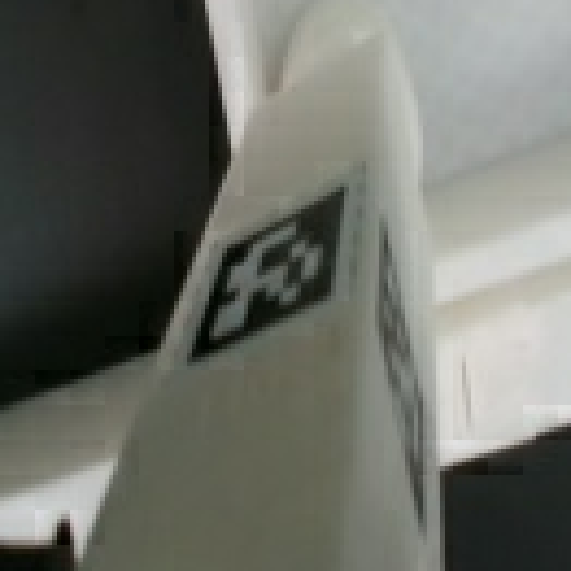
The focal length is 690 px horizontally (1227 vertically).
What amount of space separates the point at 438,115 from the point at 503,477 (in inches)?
2.77

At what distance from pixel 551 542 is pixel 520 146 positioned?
0.08 meters

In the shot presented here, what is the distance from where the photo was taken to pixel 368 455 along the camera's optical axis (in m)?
0.07

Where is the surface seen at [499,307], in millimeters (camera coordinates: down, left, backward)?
(3, -51, -162)

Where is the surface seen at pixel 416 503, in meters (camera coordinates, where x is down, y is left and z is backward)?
(0.016, -0.017, -0.090)

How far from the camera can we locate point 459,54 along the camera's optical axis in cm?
17.2

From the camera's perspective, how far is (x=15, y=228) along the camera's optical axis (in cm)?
19.4

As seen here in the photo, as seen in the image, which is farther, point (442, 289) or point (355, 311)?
point (442, 289)

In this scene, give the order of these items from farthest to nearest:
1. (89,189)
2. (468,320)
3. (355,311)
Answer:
(89,189) > (468,320) > (355,311)

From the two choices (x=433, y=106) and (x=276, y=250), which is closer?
(x=276, y=250)

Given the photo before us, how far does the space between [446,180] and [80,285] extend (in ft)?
0.34

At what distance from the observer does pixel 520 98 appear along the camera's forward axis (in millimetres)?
174

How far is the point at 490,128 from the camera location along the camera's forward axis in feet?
0.58

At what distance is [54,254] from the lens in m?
0.20

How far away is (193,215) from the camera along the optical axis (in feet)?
0.62

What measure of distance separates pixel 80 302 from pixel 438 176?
0.334 ft

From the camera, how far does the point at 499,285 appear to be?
6.53 inches

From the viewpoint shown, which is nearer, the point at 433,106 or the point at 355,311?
the point at 355,311

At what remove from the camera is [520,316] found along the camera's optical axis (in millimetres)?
160

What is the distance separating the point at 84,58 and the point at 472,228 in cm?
10.3

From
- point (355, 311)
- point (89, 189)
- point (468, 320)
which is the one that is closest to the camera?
point (355, 311)

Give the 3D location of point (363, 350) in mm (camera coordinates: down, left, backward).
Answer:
(4, -9, -77)
